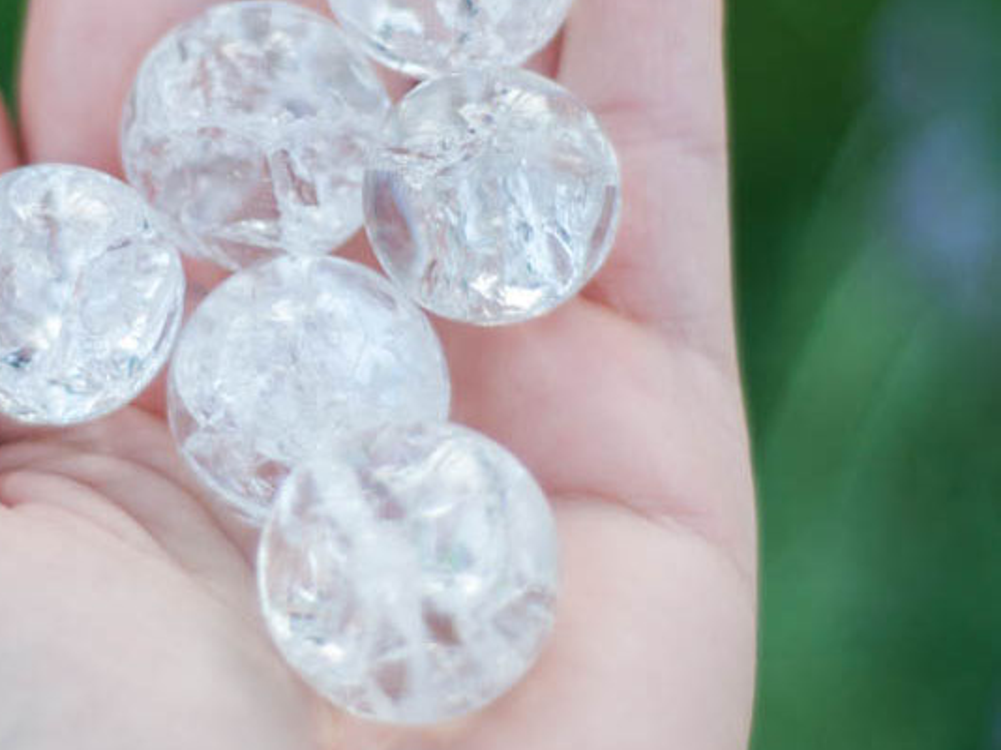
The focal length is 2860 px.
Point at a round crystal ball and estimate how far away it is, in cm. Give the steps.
Position in the image: (409, 572)
Edge pixels: (321, 694), (497, 447)
Size in the image = sqrt((497 - 321)^2 + (694 - 447)^2) = 303 px
Real size: about 3.0 cm
Distance = focal length * real size / size in the image = 2860 * 3.0 / 303 = 28.3 cm
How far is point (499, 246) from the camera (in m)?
0.31
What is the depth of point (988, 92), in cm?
40.0
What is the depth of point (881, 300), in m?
0.37
